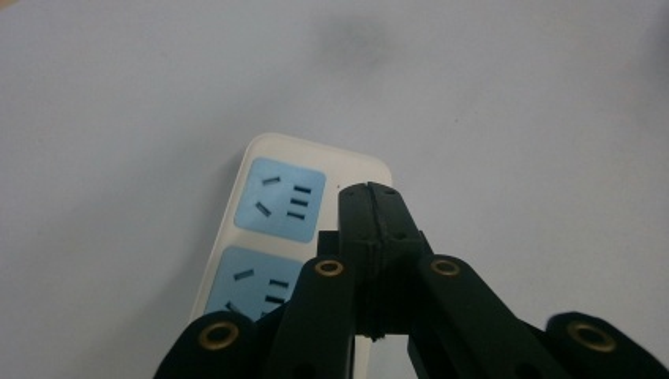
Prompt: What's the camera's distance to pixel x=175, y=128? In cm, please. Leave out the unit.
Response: 18.8

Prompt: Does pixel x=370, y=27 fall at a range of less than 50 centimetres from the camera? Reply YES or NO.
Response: YES

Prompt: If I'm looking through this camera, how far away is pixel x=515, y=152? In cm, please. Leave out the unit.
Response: 21.7

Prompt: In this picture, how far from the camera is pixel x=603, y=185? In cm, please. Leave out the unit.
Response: 21.8

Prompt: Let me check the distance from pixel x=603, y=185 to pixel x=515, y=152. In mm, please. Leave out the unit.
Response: 61

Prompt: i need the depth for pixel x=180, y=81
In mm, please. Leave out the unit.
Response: 199

